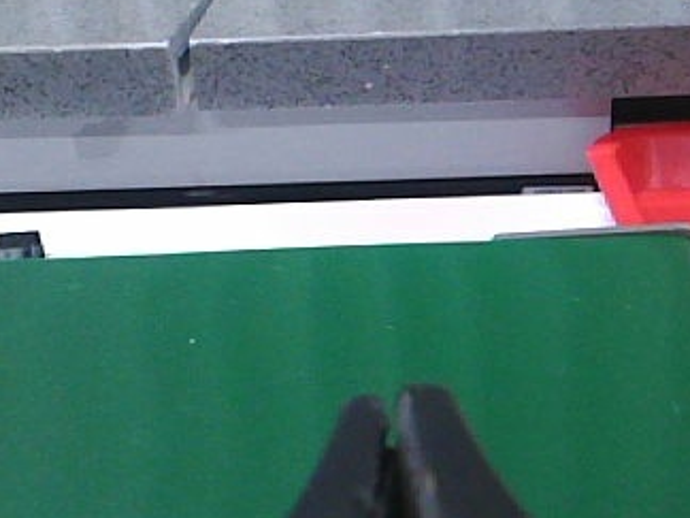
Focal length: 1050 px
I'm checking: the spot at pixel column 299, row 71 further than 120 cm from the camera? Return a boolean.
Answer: false
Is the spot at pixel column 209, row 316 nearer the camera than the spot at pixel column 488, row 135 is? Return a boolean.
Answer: true
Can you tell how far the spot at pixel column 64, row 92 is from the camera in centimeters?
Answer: 53.9 cm or so.
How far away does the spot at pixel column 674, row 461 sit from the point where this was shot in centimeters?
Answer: It's roughly 27.8 cm from the lens.
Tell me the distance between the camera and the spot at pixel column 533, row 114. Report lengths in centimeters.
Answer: The depth is 54.4 cm.
